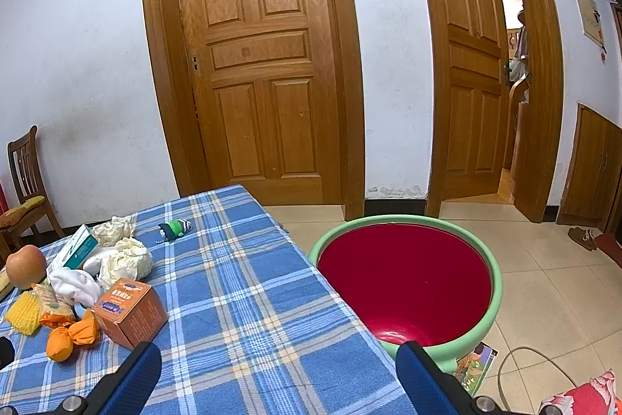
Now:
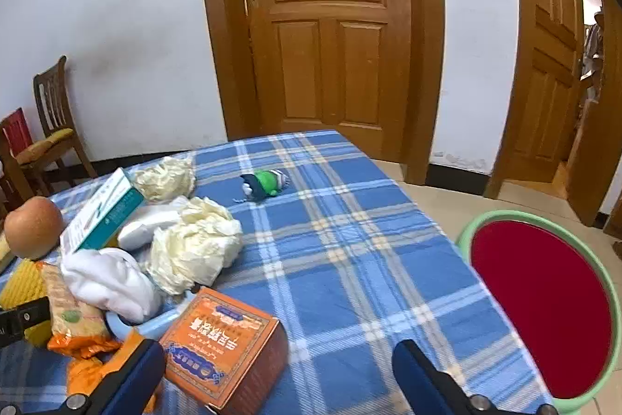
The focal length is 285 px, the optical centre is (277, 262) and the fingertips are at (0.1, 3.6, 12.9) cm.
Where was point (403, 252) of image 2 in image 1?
[253, 257]
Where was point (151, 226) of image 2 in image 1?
[102, 258]
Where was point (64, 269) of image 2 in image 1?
[51, 278]
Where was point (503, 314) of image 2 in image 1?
[325, 284]
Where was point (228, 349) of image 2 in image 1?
[126, 299]
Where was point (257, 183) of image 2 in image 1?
[169, 229]
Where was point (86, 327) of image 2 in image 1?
[62, 311]
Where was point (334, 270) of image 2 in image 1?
[204, 272]
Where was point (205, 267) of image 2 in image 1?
[127, 274]
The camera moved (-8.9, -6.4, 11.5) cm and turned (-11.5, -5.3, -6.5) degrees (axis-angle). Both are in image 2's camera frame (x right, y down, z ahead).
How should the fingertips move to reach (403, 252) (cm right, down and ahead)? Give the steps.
Match in image 1: (253, 257)
Lens distortion: too large to triangulate
Depth by eye: about 20.3 cm
Right of the camera: about 9.6 cm
Down from the camera: about -0.8 cm
Offset = (right, down, depth) - fingertips = (9.6, -0.8, 20.3) - (0.1, 3.6, 12.9) = (9.5, -4.4, 7.4) cm
Would closing now pinch that exact spot? no
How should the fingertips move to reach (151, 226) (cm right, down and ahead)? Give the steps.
Match in image 1: (102, 258)
Lens distortion: large, but it mostly cancels out here
With the camera's turn undone = (102, 258) rotated by (11.5, 5.3, 6.5) degrees = (137, 183)
Shift in y = 183 - 226 = -43 px
Pixels from centre = 183 - 262 = -79 px
Depth = (focal length * move down - pixels from centre * move ahead) / shift = (285 * (-6.4) - (-79) * 11.5) / (-43) = (-1824 - (-908.5)) / (-43) = -915.5 / (-43) = 21.3 cm
Right of the camera: about -10.1 cm
Down from the camera: about -2.9 cm
Offset = (right, down, depth) - fingertips = (-10.1, -2.9, 21.3) - (0.1, 3.6, 12.9) = (-10.2, -6.5, 8.4) cm
Would closing now pinch that exact spot? no
